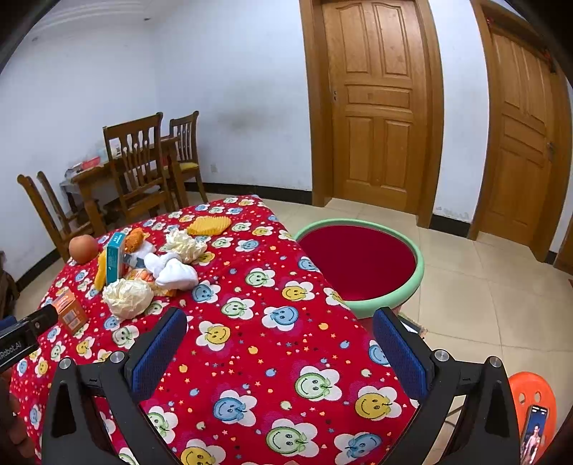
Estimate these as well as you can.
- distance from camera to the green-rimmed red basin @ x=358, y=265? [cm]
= 48.5
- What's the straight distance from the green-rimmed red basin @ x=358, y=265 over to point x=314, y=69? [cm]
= 149.5
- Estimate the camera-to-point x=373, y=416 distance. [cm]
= 12.2
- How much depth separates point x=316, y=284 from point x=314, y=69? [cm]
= 94.4
